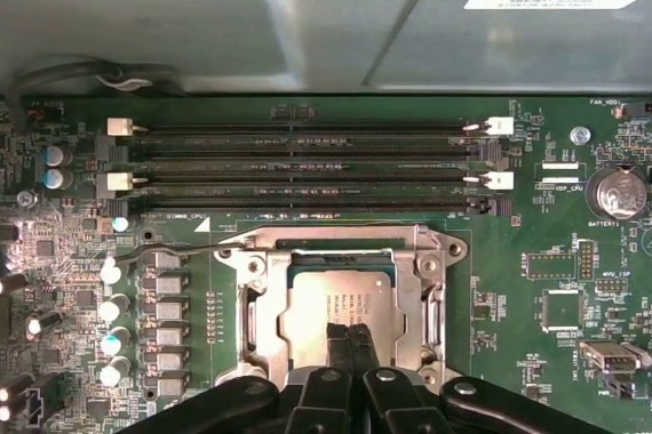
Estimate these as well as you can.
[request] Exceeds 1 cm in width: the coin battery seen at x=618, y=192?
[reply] Yes
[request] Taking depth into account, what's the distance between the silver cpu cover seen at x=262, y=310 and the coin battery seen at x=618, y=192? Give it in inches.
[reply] 5.9 in
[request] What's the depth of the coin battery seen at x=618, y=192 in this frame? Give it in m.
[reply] 0.180 m
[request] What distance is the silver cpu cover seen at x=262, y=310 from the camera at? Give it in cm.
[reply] 17.8 cm
